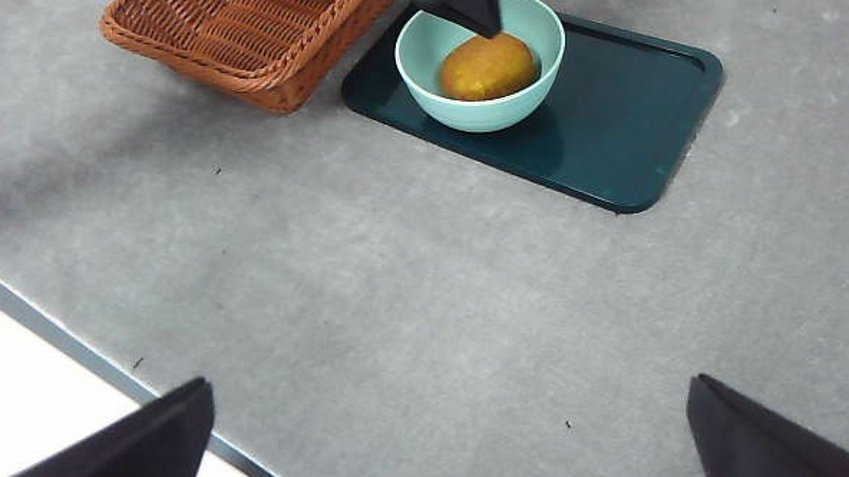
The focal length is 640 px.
to reach the dark tray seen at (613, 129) do the jaws go right?
=> yes
What's the approach distance from the fingertips to the dark tray? Use centimetres. No need to be exact. Just the number.
=> 37
How far does the bowl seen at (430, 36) sit from the gripper fingertips? Use centimetres. No need to be exact. Just the number.
=> 41
